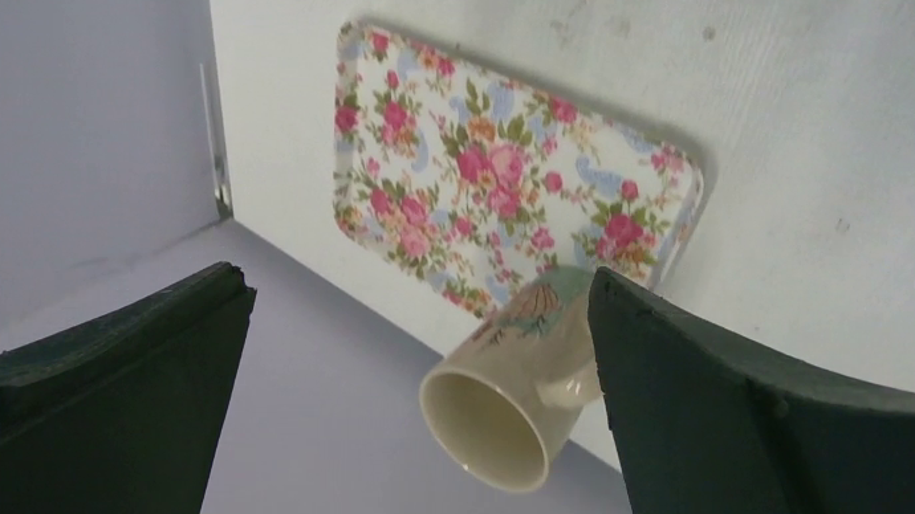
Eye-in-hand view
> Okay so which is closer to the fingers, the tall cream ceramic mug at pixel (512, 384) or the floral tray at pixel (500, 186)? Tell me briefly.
The tall cream ceramic mug.
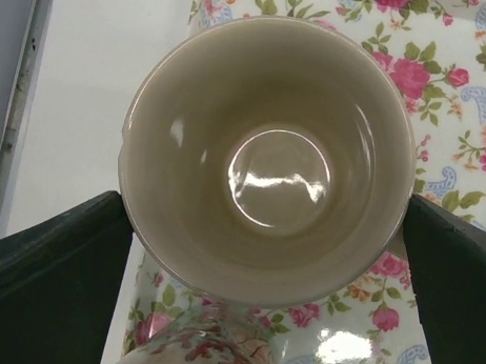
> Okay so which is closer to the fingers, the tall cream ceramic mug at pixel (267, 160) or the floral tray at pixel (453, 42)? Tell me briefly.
The tall cream ceramic mug.
